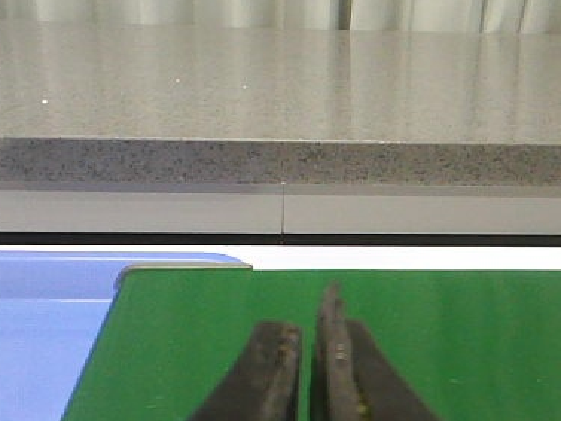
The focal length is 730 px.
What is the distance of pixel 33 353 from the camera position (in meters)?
0.474

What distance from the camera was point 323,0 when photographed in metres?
1.170

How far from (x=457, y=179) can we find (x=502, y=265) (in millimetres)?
80

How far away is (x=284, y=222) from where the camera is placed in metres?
0.629

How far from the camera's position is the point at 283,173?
23.82 inches

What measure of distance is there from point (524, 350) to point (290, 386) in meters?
0.291

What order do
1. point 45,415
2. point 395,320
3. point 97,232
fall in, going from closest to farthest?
point 395,320 < point 45,415 < point 97,232

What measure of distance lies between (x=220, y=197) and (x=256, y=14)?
0.651m

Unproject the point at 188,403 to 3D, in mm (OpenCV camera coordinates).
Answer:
(-40, 84, 323)

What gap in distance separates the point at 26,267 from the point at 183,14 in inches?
30.23

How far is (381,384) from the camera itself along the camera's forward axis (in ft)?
0.302

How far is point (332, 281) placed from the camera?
424 mm

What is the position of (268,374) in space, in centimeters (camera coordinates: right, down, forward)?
(-0.2, 2.1, 9.6)

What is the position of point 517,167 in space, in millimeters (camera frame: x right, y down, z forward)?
(198, -36, 603)

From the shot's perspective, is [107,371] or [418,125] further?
[418,125]

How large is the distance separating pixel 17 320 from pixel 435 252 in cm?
33.1

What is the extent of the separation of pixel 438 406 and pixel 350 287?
4.44 inches

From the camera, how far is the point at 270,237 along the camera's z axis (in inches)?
25.13

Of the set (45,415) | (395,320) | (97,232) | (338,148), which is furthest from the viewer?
(97,232)

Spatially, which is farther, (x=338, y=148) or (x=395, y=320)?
(x=338, y=148)

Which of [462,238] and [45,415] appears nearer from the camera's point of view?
[45,415]

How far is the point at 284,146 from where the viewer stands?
1.950 ft

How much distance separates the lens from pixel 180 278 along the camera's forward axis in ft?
1.400
